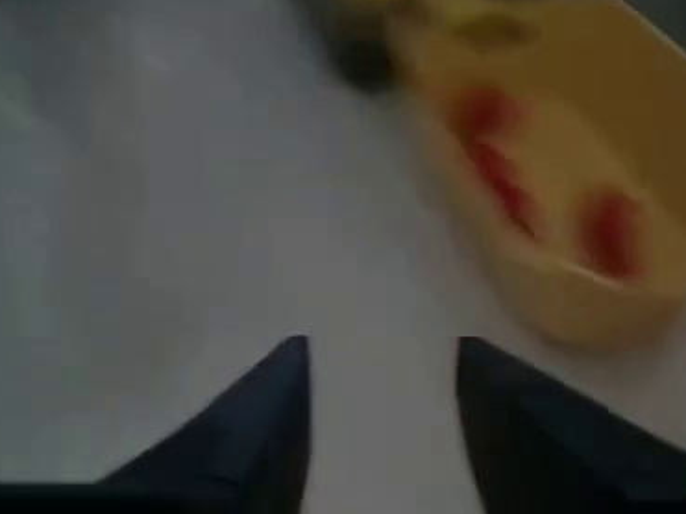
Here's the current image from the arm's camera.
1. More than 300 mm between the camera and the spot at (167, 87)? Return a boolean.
true
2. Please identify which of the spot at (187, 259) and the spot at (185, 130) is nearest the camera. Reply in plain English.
Weighing the spot at (187, 259) against the spot at (185, 130) for camera distance, the nearer is the spot at (187, 259).
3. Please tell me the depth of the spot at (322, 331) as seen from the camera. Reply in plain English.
Relative to the camera, the spot at (322, 331) sits at a depth of 298 mm.
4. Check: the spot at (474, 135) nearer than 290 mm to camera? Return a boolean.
false
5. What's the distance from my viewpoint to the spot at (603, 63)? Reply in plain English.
Measured from the camera, the spot at (603, 63) is 337 mm away.
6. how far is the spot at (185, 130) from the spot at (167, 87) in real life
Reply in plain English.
In the real scene, the spot at (167, 87) and the spot at (185, 130) are separated by 41 mm, point to point.
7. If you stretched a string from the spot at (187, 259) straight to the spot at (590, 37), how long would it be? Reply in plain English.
The segment joining the spot at (187, 259) and the spot at (590, 37) has a length of 255 mm.
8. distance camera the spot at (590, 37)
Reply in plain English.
Looking through the camera, the spot at (590, 37) is about 340 mm away.
